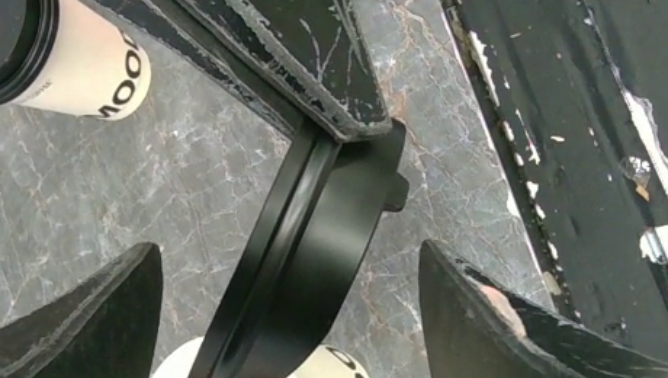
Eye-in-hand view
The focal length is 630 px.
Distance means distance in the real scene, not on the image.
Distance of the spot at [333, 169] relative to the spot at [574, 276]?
about 24cm
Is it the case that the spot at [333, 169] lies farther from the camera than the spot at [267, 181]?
no
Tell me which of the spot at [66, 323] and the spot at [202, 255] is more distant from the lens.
the spot at [202, 255]
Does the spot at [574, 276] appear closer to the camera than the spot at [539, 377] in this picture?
no
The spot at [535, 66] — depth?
about 34cm
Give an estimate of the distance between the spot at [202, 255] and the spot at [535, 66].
about 23cm
